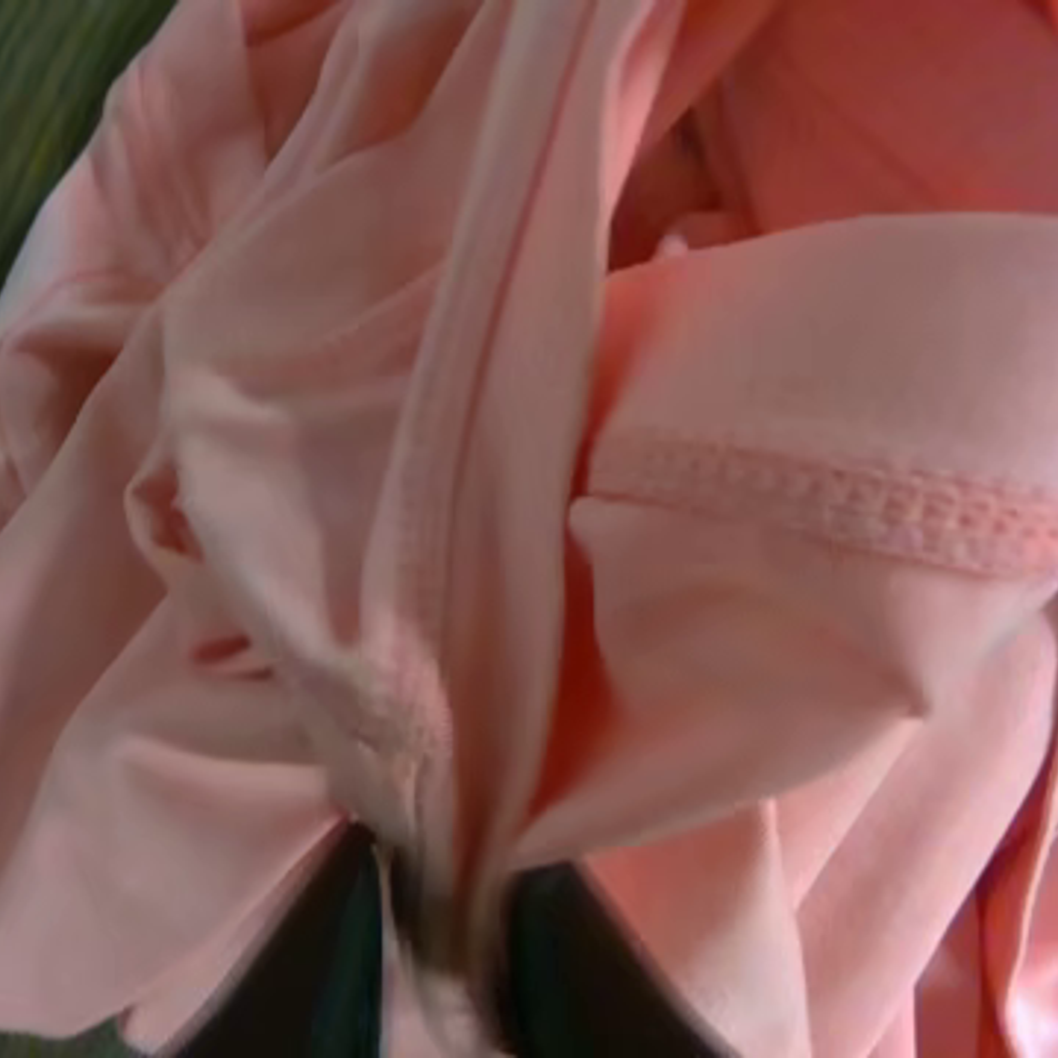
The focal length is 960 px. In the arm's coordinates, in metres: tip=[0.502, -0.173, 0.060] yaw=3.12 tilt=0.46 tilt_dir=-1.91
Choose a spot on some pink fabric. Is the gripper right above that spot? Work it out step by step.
Pink fabric: at (645, 442)
Where the gripper would land: (447, 867)
Error right in the picture: about 0.011 m
Error up in the picture: about 0.041 m
Picture right, in the arm's axes = (cos(yaw), sin(yaw)) = (cos(3.12), sin(3.12)) = (-1.000, 0.022)
Picture up, in the arm's axes = (-sin(yaw), cos(yaw)) = (-0.022, -1.000)
Move = error right * picture right + error up * picture up = 0.011 * (-1.000, 0.022) + 0.041 * (-0.022, -1.000) = (-0.012, -0.041) m
Goal = tip + move = (0.502, -0.173) + (-0.012, -0.041) = (0.490, -0.214) m
Distance to move = sqrt((-0.012)^2 + (-0.041)^2) = 0.043 m
Lined up (within 0.02 m)? 0.043 >= 0.02, so no
